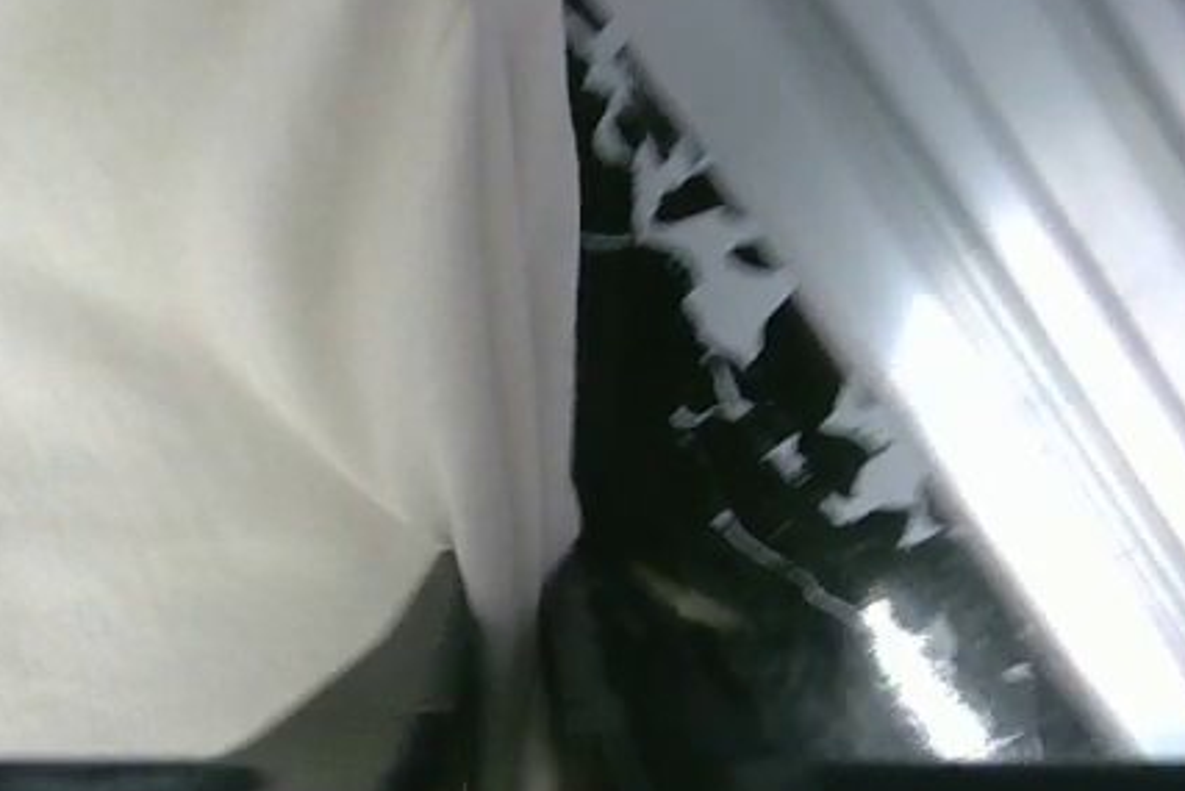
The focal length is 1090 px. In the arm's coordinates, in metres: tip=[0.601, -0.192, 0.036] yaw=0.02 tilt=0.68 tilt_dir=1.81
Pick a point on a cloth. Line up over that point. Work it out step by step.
Cloth: pixel (104, 176)
Where the gripper would land: (511, 580)
Gap right in the picture ≈ -0.050 m
Gap up in the picture ≈ 0.054 m
Picture right, in the arm's axes = (cos(yaw), sin(yaw)) = (cos(0.02), sin(0.02)) = (1.000, 0.020)
Picture up, in the arm's axes = (-sin(yaw), cos(yaw)) = (-0.020, 1.000)
Move = gap right × picture right + gap up × picture up = -0.050 × (1.000, 0.020) + 0.054 × (-0.020, 1.000) = (-0.051, 0.053) m
Target = tip + move = (0.601, -0.192) + (-0.051, 0.053) = (0.550, -0.139) m
Distance to move = √((-0.051)² + 0.053²) = 0.074 m
Lined up to begin with (within 0.02 m)? 0.074 ≥ 0.02, so no
